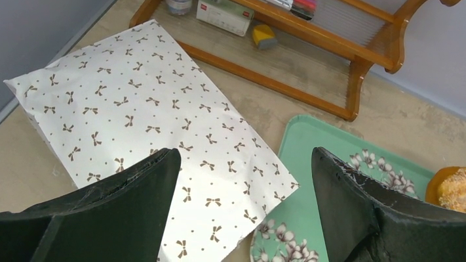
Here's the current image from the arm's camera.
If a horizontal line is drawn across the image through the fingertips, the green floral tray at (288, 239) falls below it.
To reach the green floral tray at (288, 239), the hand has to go right.
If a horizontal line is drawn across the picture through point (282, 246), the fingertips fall above it.
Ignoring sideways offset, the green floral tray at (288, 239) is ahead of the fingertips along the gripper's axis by 66 millimetres.
